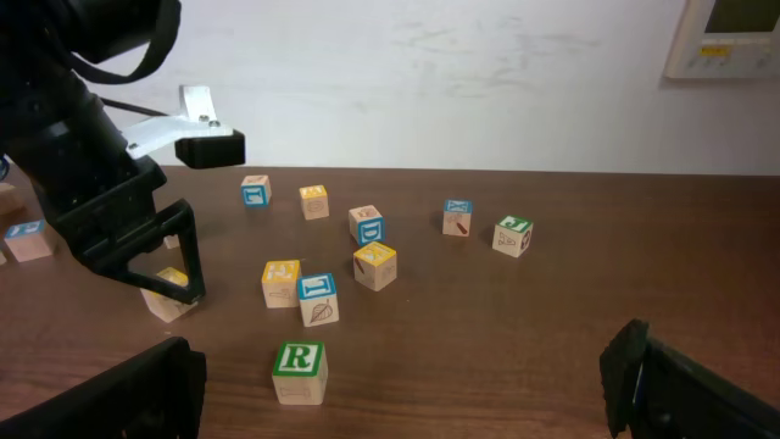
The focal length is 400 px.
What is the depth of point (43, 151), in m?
0.215
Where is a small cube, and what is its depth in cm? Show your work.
Location: (513, 227)
Opposite edges: (508, 254), (516, 217)
Size in pixels = sqrt((516 - 508)^2 + (254 - 217)^2) = 38 px
Actual size ≈ 4.0 cm
Depth = focal length * actual size / size in pixels = 400 * 4.0 / 38 = 42.1 cm
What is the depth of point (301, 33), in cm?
53.6
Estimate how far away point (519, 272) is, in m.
0.393
